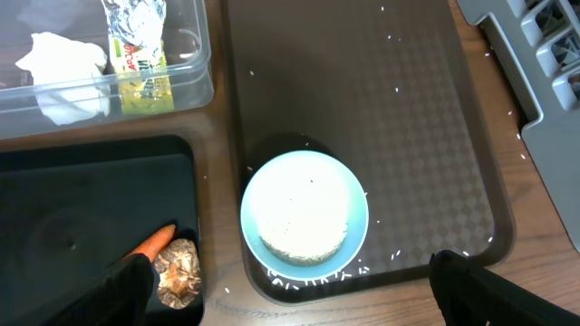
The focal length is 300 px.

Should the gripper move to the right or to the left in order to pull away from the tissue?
right

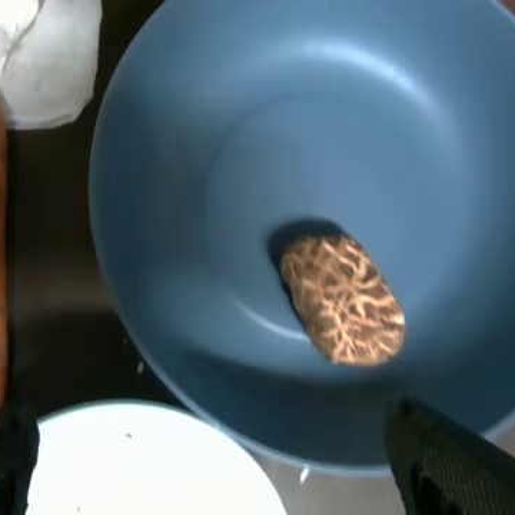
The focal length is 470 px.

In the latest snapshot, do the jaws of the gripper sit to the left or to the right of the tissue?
right

